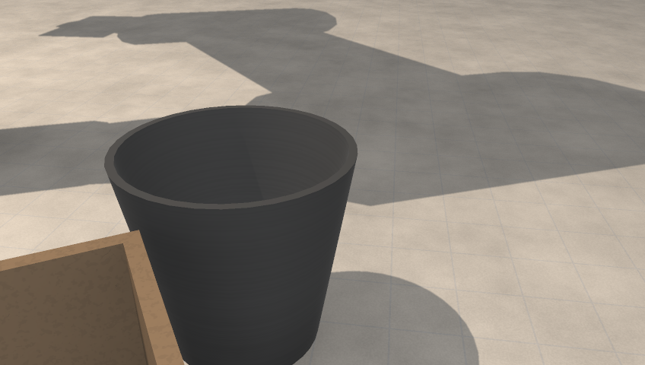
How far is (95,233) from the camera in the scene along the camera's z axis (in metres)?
0.291

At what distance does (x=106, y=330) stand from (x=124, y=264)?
2.4cm

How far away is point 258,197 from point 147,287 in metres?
0.109

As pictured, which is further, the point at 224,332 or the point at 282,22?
the point at 282,22

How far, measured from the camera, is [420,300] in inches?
9.67

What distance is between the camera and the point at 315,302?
0.200m

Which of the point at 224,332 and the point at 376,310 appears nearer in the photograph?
the point at 224,332

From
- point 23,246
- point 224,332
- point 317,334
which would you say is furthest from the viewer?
point 23,246

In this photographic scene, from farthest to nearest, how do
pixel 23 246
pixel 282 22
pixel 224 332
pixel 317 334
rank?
1. pixel 282 22
2. pixel 23 246
3. pixel 317 334
4. pixel 224 332

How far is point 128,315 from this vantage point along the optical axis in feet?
0.536

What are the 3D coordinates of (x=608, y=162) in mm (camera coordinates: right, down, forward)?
(205, -14, 381)

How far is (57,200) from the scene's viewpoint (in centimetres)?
32.2

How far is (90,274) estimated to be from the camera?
0.498 ft

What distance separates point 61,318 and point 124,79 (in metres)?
0.432

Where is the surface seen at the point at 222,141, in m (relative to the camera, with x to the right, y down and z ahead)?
(-0.043, -0.018, 0.231)

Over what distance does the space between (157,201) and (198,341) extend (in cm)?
6.4

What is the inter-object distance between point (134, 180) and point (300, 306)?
0.254 feet

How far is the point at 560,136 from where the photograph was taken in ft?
1.388

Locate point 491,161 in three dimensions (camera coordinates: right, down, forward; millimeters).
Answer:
(121, -15, 380)

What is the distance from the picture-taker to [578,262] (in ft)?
0.897

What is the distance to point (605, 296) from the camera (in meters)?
0.250
